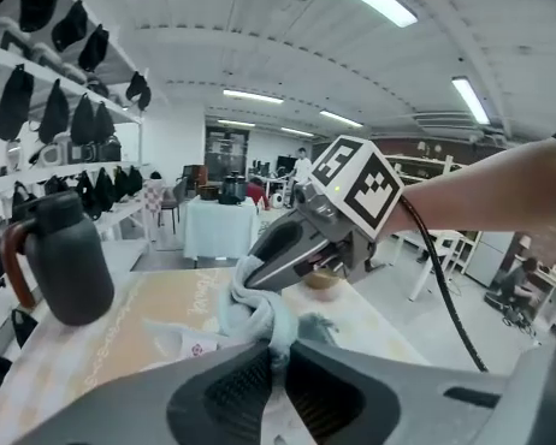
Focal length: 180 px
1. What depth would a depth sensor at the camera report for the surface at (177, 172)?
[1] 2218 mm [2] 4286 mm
2
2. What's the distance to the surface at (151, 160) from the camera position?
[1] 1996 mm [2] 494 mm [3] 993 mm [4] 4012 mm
4
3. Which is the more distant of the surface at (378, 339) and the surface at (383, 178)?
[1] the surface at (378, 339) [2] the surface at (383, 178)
1
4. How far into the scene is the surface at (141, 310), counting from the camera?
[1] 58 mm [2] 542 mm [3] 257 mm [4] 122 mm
3
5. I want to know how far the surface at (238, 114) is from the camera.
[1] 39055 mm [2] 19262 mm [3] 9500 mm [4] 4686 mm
4
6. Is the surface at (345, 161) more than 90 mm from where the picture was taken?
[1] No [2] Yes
2
